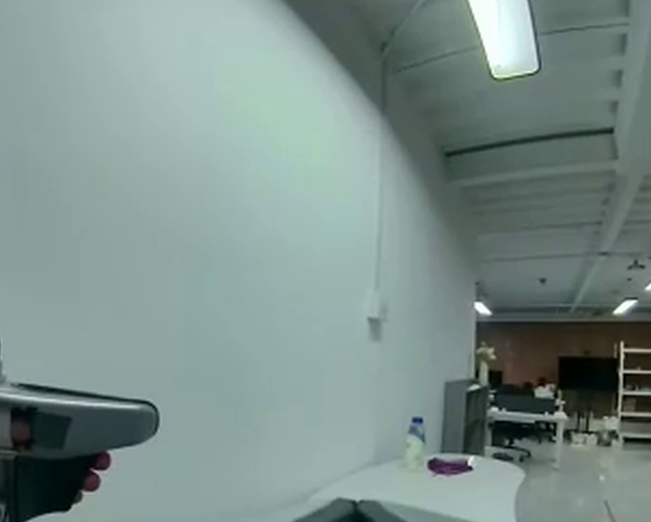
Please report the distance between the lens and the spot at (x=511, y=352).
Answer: 190 in
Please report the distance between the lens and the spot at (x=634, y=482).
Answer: 89 in
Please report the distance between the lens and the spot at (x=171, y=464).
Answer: 19 in
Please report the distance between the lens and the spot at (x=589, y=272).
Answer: 138 in
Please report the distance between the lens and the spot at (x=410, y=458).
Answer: 38 in
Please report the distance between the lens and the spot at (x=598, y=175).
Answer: 80 in
